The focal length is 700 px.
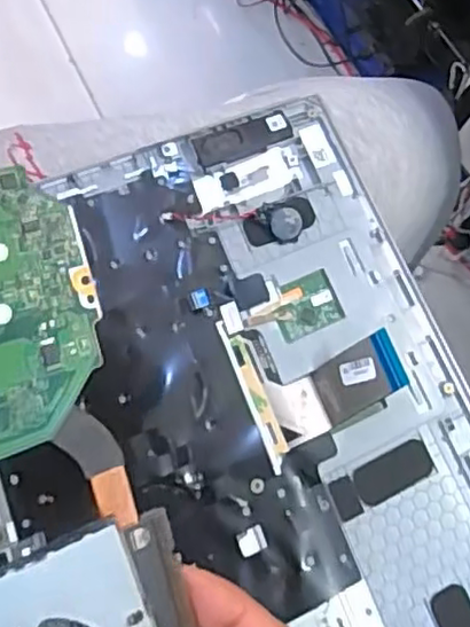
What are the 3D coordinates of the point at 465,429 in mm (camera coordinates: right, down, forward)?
(121, 58, 373)

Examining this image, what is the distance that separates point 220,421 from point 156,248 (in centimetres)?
9.6

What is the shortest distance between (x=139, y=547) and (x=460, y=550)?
0.588 feet

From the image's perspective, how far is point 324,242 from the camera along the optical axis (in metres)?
0.392

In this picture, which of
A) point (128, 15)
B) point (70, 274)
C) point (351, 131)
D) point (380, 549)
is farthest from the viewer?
point (128, 15)

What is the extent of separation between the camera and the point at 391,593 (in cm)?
35.9

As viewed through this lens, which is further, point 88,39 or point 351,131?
point 88,39

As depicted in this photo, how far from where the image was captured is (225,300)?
383mm

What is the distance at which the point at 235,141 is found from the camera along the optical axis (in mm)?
396

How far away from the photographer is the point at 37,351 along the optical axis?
25.2 cm

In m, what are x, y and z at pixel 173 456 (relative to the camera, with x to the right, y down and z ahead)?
(-0.027, 0.065, 0.368)

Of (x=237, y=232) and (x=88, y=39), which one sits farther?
(x=88, y=39)

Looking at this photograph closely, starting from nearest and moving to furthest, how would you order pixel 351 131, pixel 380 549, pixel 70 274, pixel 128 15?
pixel 70 274, pixel 380 549, pixel 351 131, pixel 128 15

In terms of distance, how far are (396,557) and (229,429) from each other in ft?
0.328

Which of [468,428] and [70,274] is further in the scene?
[468,428]

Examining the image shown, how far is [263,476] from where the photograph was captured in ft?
1.203

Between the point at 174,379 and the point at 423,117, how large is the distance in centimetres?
21.2

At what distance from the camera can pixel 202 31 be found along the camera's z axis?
1191 millimetres

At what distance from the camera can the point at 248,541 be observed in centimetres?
36.1

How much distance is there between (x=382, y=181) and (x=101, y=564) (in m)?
0.255

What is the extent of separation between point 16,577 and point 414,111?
1.030 feet

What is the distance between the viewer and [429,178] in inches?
16.29

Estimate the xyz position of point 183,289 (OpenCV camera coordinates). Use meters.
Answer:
(-0.026, -0.015, 0.382)
